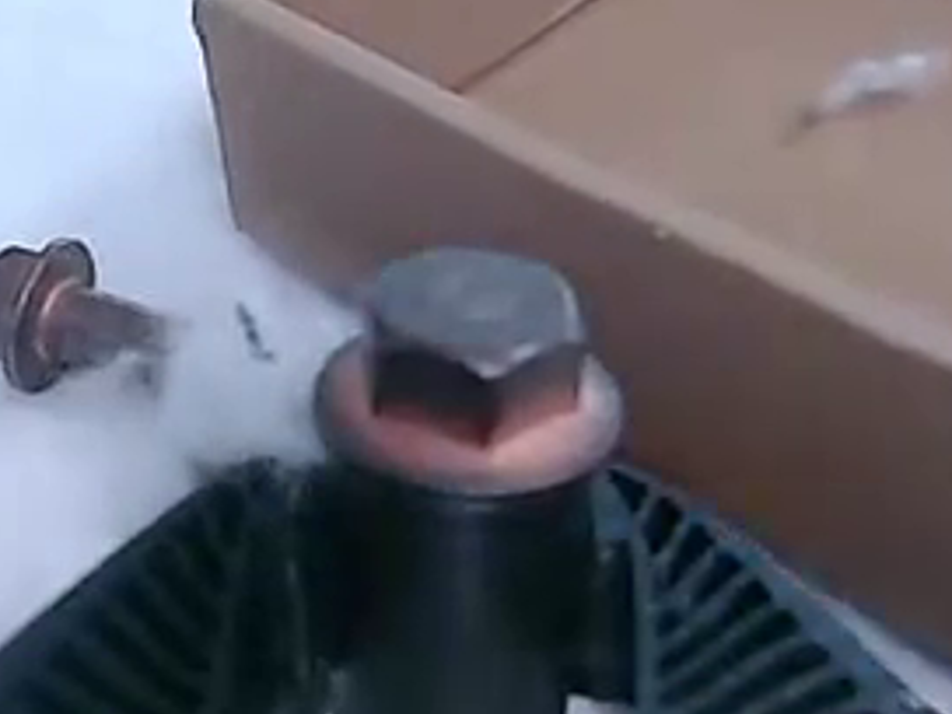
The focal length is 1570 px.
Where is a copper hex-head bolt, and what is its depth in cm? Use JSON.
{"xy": [40, 313], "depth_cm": 21.4}
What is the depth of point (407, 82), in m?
0.200
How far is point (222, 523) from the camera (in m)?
0.117
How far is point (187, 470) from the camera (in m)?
0.214
